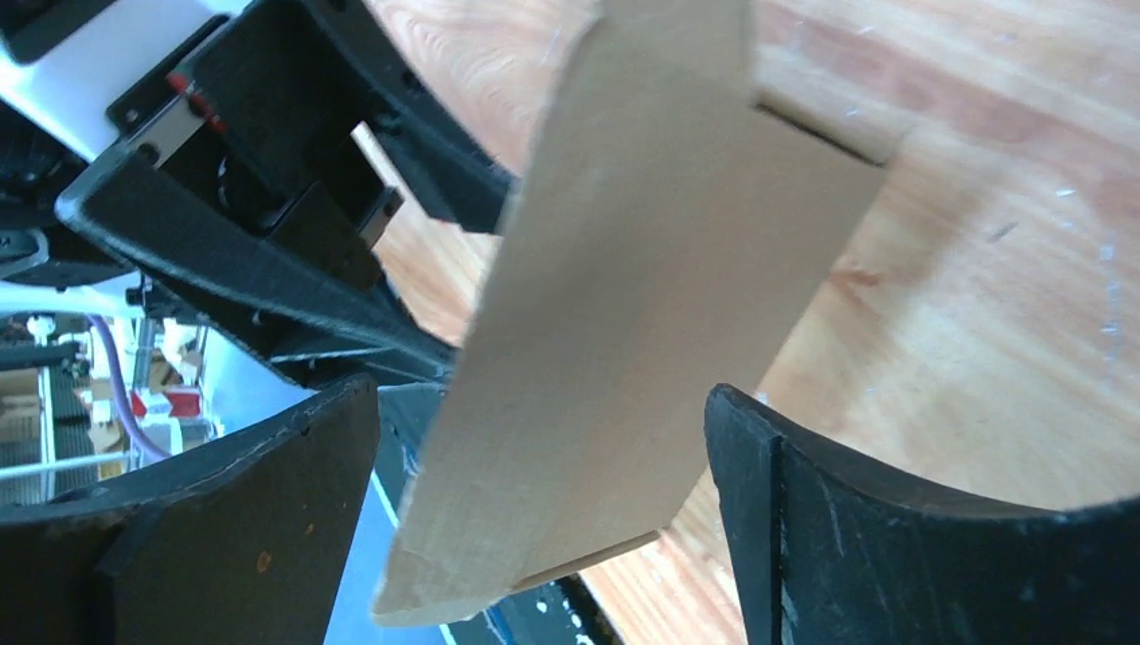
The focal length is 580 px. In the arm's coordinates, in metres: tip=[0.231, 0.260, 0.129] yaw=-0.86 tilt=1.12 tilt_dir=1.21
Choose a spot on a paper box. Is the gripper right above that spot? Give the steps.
Paper box: at (639, 319)
Spot straight below the gripper: (569, 386)
Gap right in the picture ≈ 0.011 m
Gap up in the picture ≈ 0.018 m
Picture right, in the arm's axes = (cos(yaw), sin(yaw)) = (cos(-0.86), sin(-0.86)) = (0.652, -0.758)
Picture up, in the arm's axes = (-sin(yaw), cos(yaw)) = (0.758, 0.652)
Move = gap right × picture right + gap up × picture up = 0.011 × (0.652, -0.758) + 0.018 × (0.758, 0.652) = (0.021, 0.003) m
Goal = tip + move = (0.231, 0.260) + (0.021, 0.003) = (0.252, 0.263) m
Distance to move = √(0.021² + 0.003²) = 0.021 m
Lined up (within 0.02 m)? 0.021 ≥ 0.02, so no
